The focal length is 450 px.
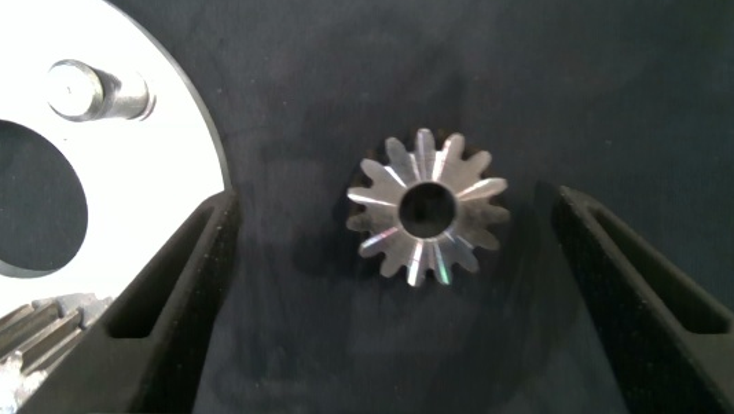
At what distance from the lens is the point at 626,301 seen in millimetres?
91

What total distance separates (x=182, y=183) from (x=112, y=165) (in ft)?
0.07

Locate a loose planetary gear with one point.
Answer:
[428,207]

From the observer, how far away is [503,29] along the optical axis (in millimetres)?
130

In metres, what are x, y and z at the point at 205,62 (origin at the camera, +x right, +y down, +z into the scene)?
(-0.048, -0.043, 0.133)

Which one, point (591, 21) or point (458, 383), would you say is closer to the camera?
point (591, 21)

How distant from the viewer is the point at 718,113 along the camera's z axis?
0.439ft

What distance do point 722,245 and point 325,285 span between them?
0.417 ft

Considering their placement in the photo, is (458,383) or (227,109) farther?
(458,383)

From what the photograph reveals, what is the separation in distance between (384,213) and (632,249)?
60 millimetres

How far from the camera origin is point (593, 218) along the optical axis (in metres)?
0.11

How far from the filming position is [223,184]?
0.13 m

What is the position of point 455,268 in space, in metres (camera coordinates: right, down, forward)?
(0.029, 0.020, 0.145)

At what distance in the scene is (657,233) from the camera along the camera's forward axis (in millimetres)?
142

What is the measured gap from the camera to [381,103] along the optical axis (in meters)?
0.13

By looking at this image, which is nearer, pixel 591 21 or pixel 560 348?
pixel 591 21

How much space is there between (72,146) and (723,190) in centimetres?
19.8

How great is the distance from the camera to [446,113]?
0.13 m
